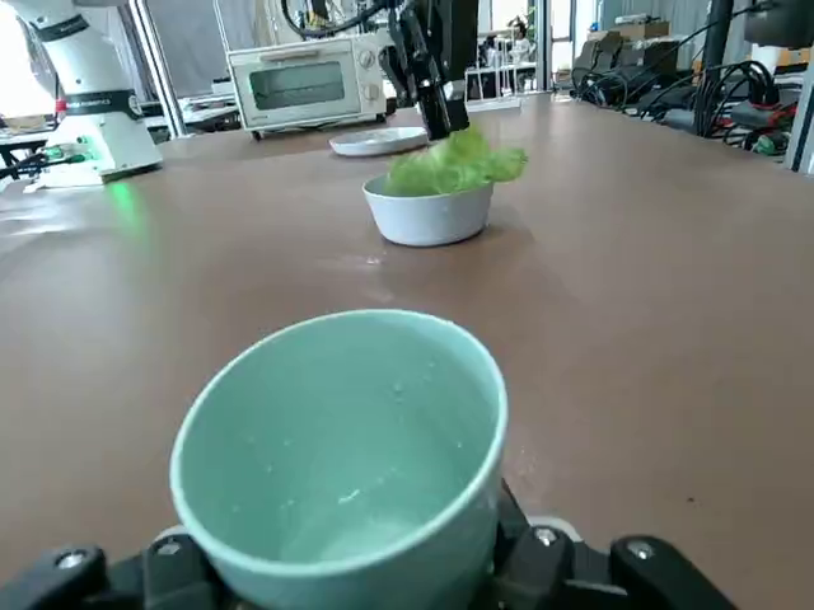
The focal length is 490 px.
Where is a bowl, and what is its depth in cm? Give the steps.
Location: (430, 219)
Endpoints: (370, 208), (488, 218)
Size in the image = √((488 − 370)² + (218 − 208)²) = 118 px
Actual size ≈ 10.2 cm
Depth = focal length × actual size ÷ size in the image = 490 × 10.2 ÷ 118 = 42.4 cm
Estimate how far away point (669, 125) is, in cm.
81.6
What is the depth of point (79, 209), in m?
0.724
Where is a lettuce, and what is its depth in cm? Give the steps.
Location: (462, 164)
Endpoints: (388, 174), (514, 148)
Size in the image = √((514 − 388)² + (174 − 148)²) = 129 px
Actual size ≈ 11.8 cm
Depth = focal length × actual size ÷ size in the image = 490 × 11.8 ÷ 129 = 44.8 cm
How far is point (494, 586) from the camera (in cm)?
8.7
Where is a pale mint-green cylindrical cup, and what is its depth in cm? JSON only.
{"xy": [335, 469], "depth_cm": 15.3}
